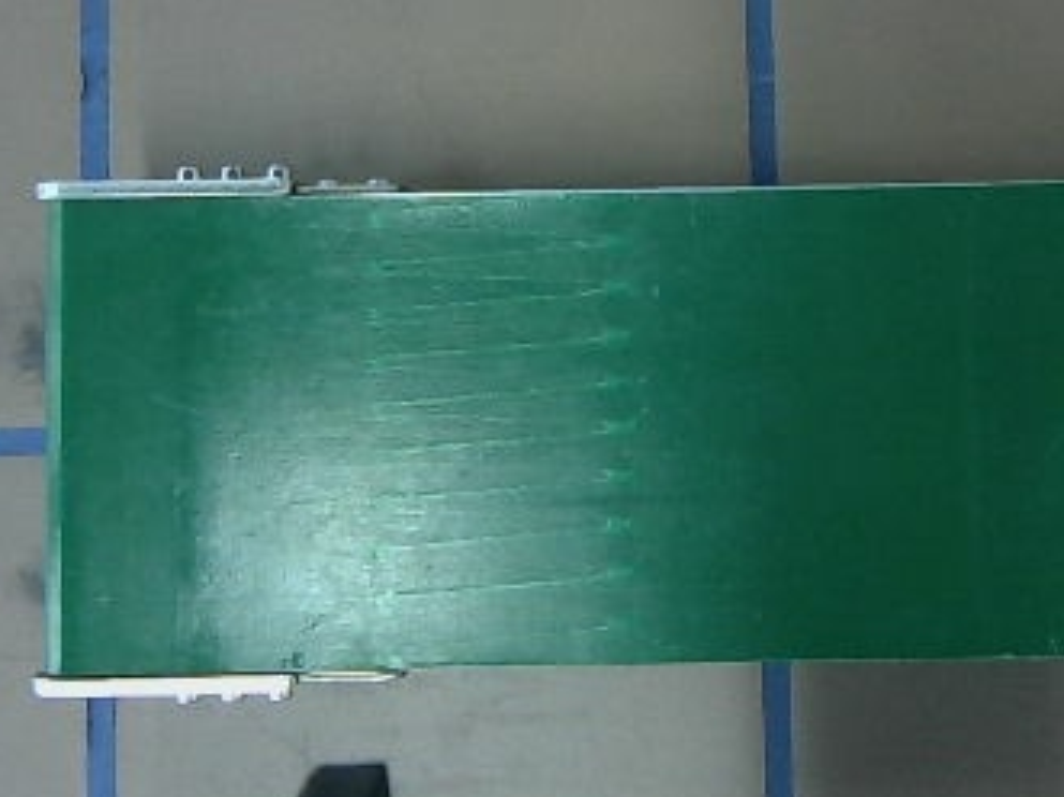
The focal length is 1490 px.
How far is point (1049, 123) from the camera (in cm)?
54.4
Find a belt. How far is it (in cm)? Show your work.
Position in the image: (647, 429)
Edge pixels: (890, 187), (893, 657)
Size in pixels = √((893 − 890)² + (657 − 187)²) = 470 px
Physical size ≈ 14.8 cm
Distance = focal length × physical size / size in pixels = 1490 × 14.8 / 470 = 46.9 cm
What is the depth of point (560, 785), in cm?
53.1
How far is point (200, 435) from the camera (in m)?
0.468
